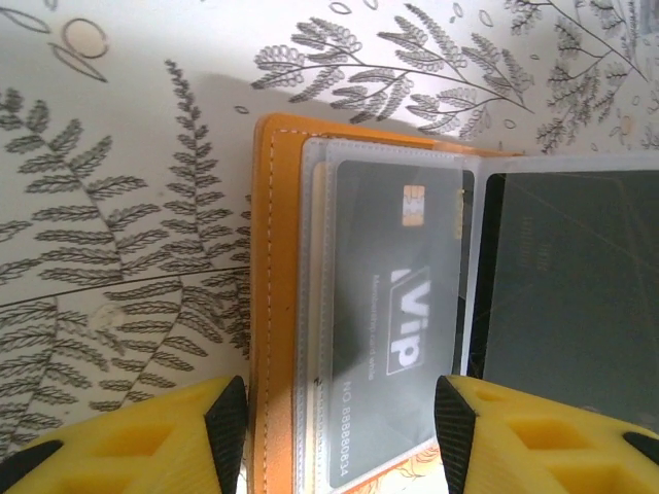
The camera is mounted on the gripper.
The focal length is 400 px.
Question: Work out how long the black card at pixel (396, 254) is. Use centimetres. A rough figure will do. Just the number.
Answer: 8

